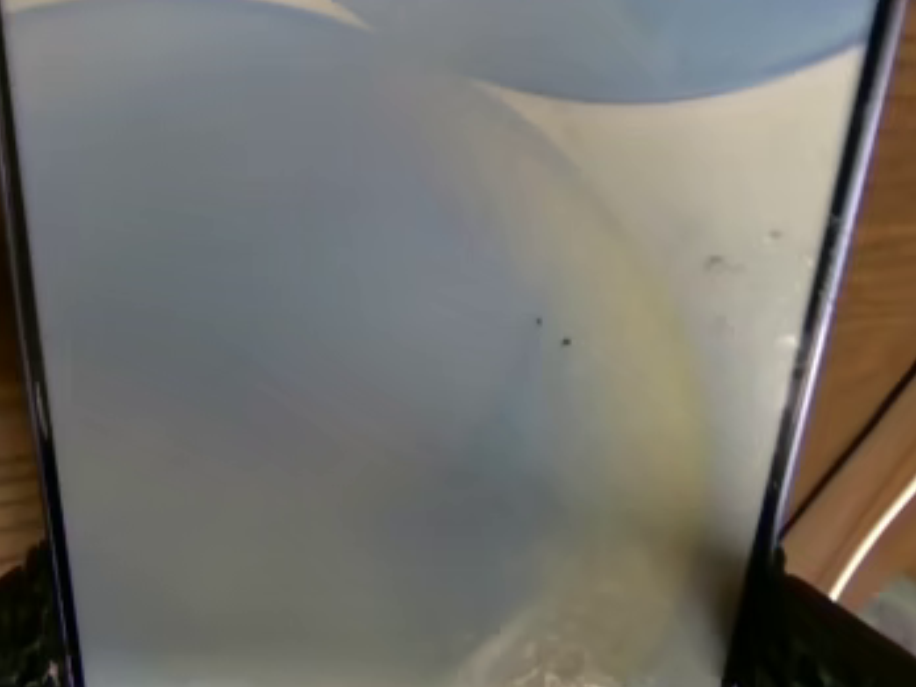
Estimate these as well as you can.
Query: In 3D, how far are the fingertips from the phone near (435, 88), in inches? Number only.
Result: 2.3
